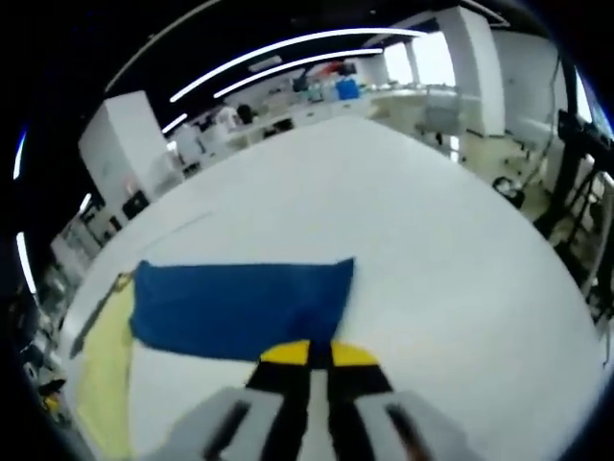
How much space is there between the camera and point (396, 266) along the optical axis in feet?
0.504

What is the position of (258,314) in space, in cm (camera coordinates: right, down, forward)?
(-4.8, 5.6, 15.8)

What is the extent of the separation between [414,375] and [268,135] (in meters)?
5.242

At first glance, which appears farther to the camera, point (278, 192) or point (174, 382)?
point (278, 192)

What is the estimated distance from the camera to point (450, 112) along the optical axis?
1.451m

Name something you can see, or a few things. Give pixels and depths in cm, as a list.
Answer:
- blue sleeve (240, 306): 17.0 cm
- white table (432, 240): 16.0 cm

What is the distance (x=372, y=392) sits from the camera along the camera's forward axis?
0.061 m

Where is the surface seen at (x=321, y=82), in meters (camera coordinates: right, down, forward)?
(0.170, -5.079, 4.619)

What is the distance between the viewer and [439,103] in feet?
4.954

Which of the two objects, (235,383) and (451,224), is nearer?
(235,383)

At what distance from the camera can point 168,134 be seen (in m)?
4.135

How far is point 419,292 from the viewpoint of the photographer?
131 millimetres

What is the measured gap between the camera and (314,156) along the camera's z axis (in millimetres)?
413

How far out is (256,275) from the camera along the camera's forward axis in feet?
0.635

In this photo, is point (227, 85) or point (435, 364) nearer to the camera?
point (435, 364)

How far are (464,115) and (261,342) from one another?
2.673m

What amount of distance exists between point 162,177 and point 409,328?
3054 mm

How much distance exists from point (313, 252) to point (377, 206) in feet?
0.303
